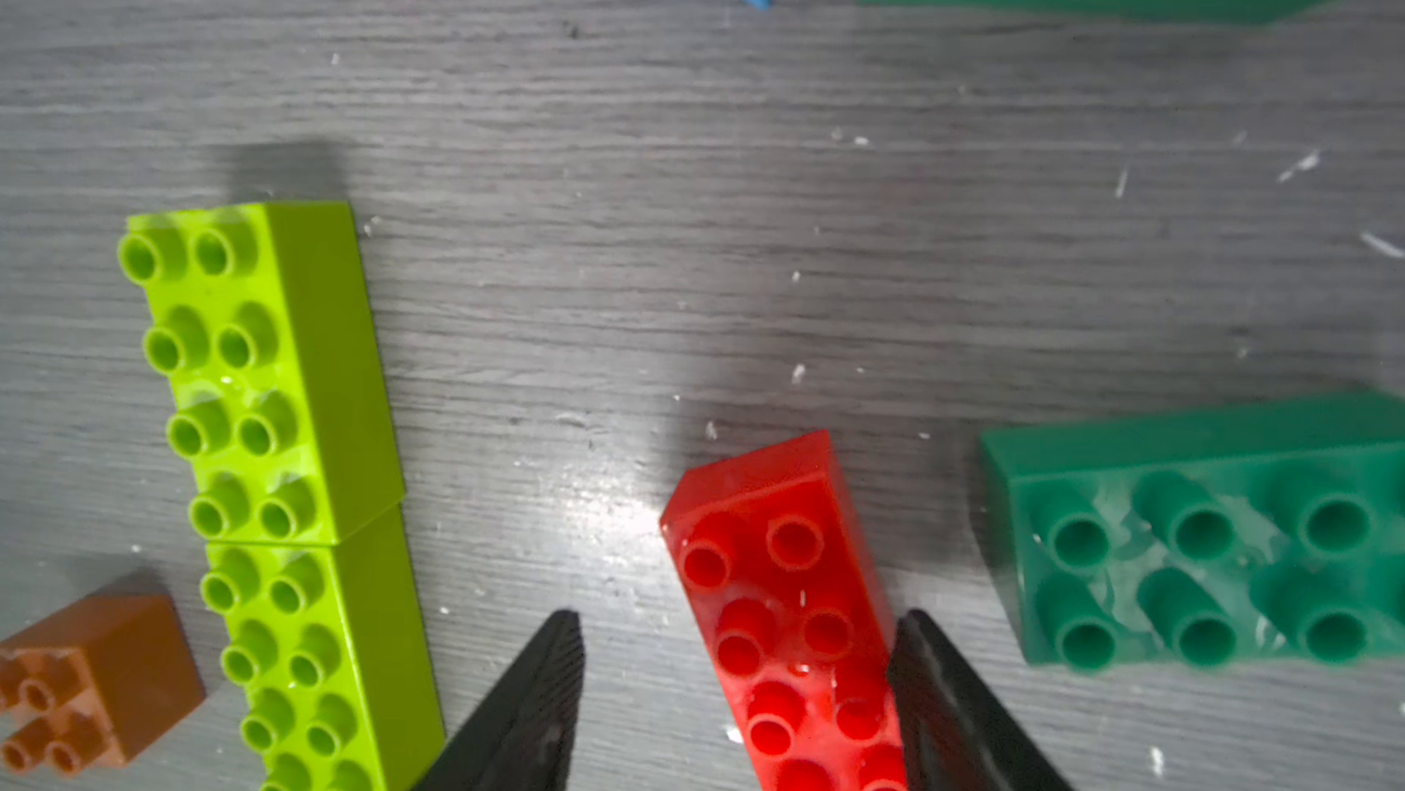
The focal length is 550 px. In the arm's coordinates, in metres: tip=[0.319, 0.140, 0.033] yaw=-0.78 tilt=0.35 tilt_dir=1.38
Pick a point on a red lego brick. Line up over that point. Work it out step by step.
Red lego brick: pixel (780, 609)
Spot straight below the gripper: (750, 636)
Error right in the picture ≈ 0.006 m
Error up in the picture ≈ 0.006 m
Picture right, in the arm's axes = (cos(yaw), sin(yaw)) = (cos(-0.78), sin(-0.78)) = (0.711, -0.703)
Picture up, in the arm's axes = (-sin(yaw), cos(yaw)) = (0.703, 0.711)
Move = error right · picture right + error up · picture up = 0.006 · (0.711, -0.703) + 0.006 · (0.703, 0.711) = (0.008, 0.000) m
New position = tip + move = (0.319, 0.140) + (0.008, 0.000) = (0.327, 0.140) m
Distance to move = √(0.008² + 0.000²) = 0.008 m
Lined up already (within 0.02 m)? 0.008 < 0.02, so yes
